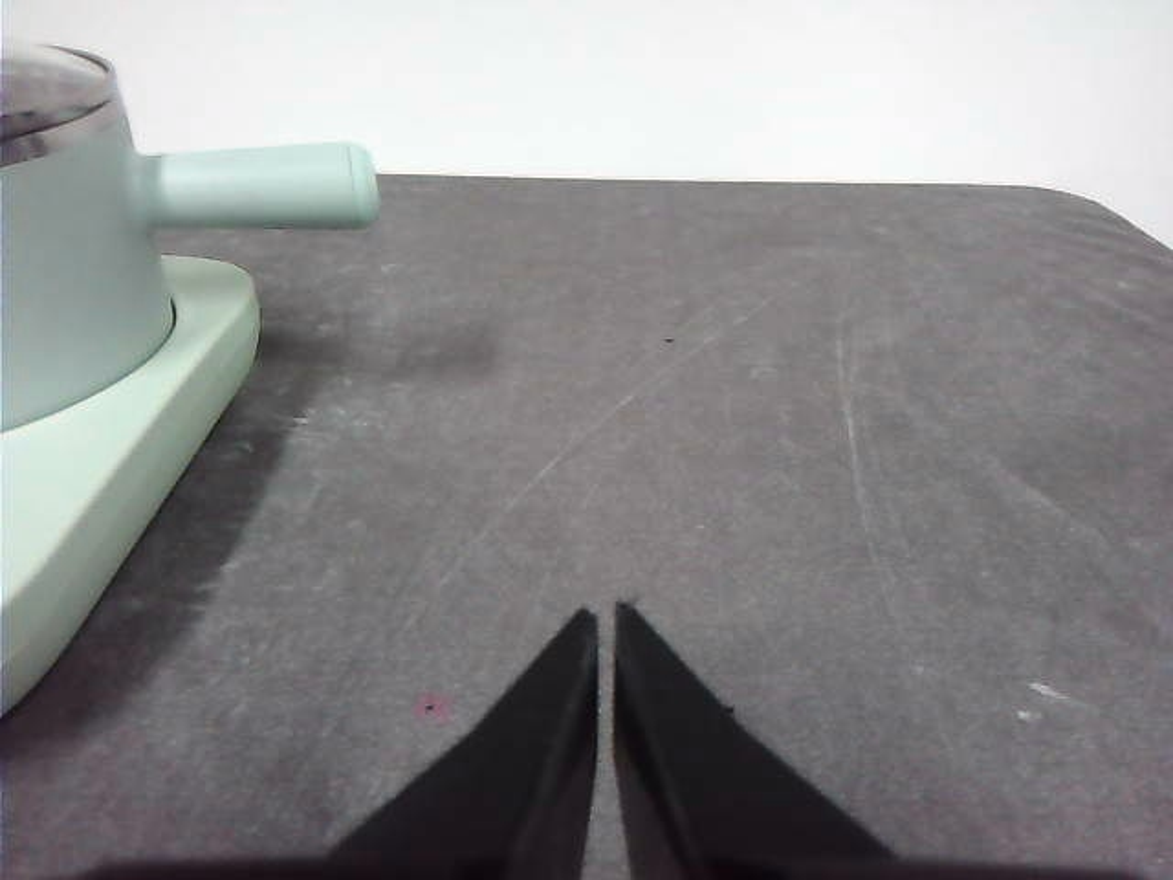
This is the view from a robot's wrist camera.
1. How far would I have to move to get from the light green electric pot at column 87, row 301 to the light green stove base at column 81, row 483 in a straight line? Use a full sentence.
The distance from the light green electric pot at column 87, row 301 to the light green stove base at column 81, row 483 is 6.7 centimeters.
